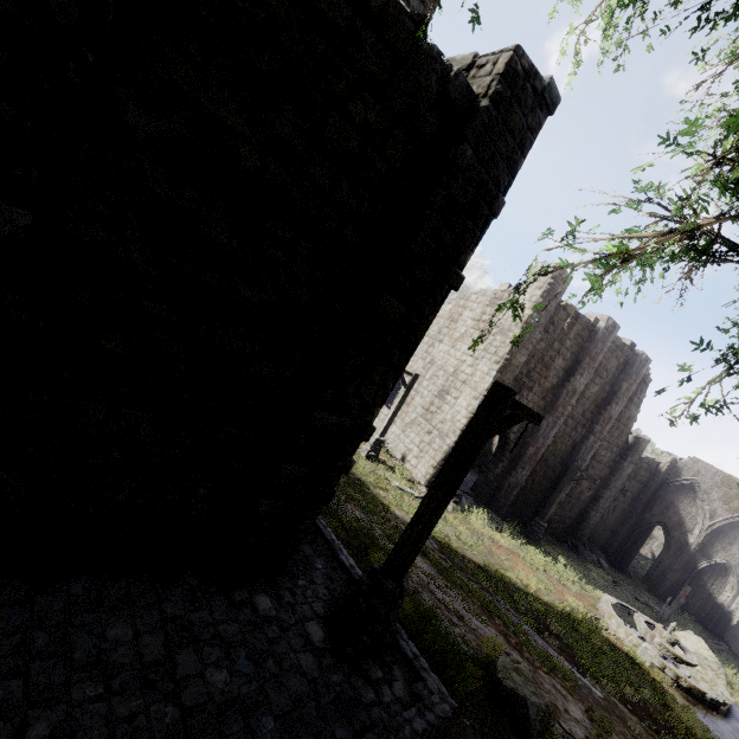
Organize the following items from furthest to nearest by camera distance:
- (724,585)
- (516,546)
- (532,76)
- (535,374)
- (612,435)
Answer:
1. (724,585)
2. (612,435)
3. (535,374)
4. (516,546)
5. (532,76)

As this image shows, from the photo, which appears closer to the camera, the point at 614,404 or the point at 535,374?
the point at 535,374

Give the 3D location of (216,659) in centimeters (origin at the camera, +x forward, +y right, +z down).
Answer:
(478, -194, 366)

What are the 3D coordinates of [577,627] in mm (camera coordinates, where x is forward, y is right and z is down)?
(12414, 6874, 8526)

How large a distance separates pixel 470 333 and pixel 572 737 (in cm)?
1643

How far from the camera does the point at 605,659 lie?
11.5 meters

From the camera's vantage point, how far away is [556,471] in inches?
899

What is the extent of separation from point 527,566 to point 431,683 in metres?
11.3

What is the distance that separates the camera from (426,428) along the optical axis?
2072 cm

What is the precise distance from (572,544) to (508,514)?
613cm

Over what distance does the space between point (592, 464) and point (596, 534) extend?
22.0ft

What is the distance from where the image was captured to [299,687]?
499 centimetres

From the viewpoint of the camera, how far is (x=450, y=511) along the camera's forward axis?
17131 millimetres

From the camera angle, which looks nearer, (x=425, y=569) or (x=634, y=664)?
(x=425, y=569)

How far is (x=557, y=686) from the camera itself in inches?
352

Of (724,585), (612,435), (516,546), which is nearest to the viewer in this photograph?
(516,546)

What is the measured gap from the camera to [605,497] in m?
25.5

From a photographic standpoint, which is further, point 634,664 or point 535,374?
point 535,374

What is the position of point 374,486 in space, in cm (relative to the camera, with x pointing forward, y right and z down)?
(1527, 22, 473)

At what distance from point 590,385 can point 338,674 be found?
69.1ft

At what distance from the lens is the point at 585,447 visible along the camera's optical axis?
22660mm

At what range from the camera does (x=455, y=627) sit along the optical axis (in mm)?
9073

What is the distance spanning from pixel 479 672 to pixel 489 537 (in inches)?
354
